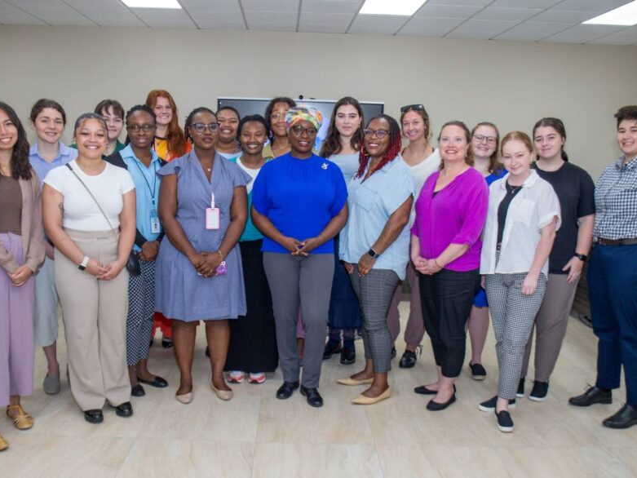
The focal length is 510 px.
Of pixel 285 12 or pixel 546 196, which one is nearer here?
pixel 546 196

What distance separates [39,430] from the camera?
2.50m

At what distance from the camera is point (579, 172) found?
281 cm

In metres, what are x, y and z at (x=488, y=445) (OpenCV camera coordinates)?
(0.84, 1.02, 2.57)

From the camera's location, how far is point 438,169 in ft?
9.92

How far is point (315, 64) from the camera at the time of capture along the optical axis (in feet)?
24.1

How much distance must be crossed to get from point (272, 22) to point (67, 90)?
3097 millimetres

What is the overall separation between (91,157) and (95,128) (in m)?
0.14

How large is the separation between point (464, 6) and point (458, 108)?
1980 millimetres

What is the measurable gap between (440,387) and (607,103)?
6771mm

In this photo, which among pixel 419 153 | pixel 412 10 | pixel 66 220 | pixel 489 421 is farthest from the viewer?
pixel 412 10

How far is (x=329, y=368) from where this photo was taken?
3471mm

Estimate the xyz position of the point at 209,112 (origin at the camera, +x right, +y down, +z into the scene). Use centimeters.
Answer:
(-58, -67, 266)

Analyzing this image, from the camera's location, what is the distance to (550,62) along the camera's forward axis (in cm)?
767

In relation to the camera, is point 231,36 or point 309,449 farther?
point 231,36

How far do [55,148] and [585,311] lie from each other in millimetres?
4486

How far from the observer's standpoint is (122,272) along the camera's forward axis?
252cm

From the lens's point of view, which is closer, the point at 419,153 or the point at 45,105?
the point at 45,105

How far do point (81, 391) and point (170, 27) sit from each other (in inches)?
229

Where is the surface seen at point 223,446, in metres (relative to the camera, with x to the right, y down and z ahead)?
(-0.46, 1.00, 2.44)

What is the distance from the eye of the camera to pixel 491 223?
268 centimetres

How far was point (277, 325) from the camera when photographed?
2.84m

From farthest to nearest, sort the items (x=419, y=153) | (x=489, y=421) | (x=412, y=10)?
(x=412, y=10), (x=419, y=153), (x=489, y=421)
